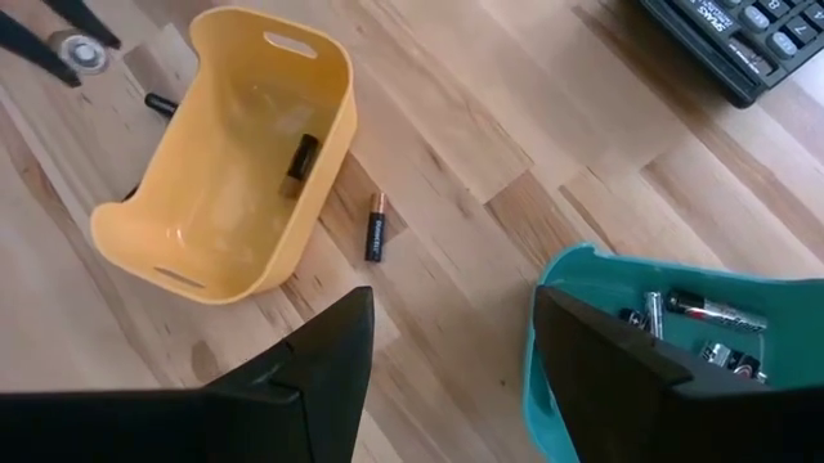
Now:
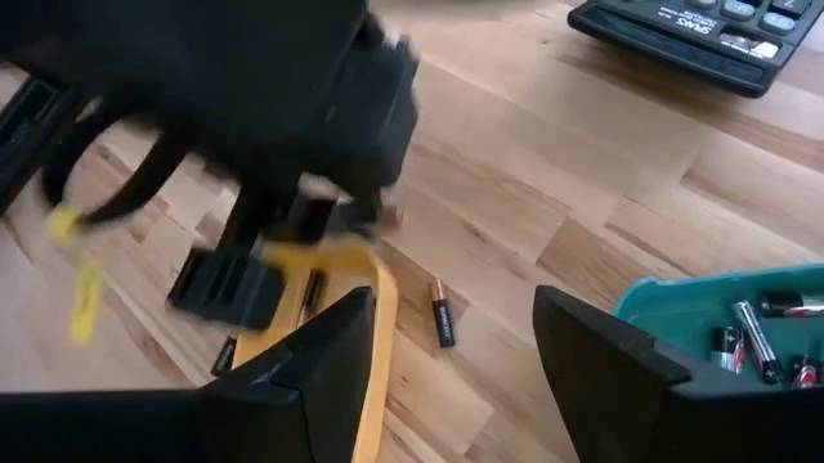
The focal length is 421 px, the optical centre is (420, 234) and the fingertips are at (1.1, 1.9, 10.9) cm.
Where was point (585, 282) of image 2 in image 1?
[524, 237]
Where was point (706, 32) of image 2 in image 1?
[719, 30]
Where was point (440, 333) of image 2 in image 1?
[369, 246]
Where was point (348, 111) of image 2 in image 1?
out of view
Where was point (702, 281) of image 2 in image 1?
[629, 261]
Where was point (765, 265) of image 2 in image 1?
[684, 263]
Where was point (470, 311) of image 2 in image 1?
[406, 234]
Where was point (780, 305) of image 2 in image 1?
[685, 304]
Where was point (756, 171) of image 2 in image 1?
[709, 181]
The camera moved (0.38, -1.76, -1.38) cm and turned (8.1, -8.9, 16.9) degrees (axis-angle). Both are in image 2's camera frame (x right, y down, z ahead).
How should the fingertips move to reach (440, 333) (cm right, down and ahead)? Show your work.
In image 1: (369, 246)
Lens distortion: small
Without the rotation = (369, 246) rotated by (-8.1, 8.9, -16.9) degrees = (448, 310)
Parallax in y = 310 - 333 = -23 px
Pixels from centre = 310 - 234 = 76 px
Depth = (focal length * move down - pixels from centre * move ahead) / parallax = (421 * (-1.76) - 76 * (-1.38)) / (-23) = (-740.96 - (-104.88)) / (-23) = -636.08 / (-23) = 27.7 cm
Right of the camera = (x - centre x) * depth / focal length = (440 - 420) * 27.7 / 421 = 1.3 cm
Down from the camera = (y - centre y) * depth / focal length = (333 - 234) * 27.7 / 421 = 6.5 cm
Offset = (right, down, depth) - fingertips = (1.3, 6.5, 27.7) - (1.1, 1.9, 10.9) = (0.2, 4.6, 16.8) cm
If I closed now, would that point be between the fingertips? no
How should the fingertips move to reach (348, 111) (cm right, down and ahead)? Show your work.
In image 1: out of view, so can't triangulate
Depth by eye: about 15.5 cm
Right of the camera = (x - centre x) * depth / focal length = (348 - 420) * 15.5 / 421 = -2.7 cm
Down from the camera = (y - centre y) * depth / focal length = (111 - 234) * 15.5 / 421 = -4.5 cm
Offset = (right, down, depth) - fingertips = (-2.7, -4.5, 15.5) - (1.1, 1.9, 10.9) = (-3.8, -6.4, 4.6) cm
If I closed now, would that point be between the fingertips? no
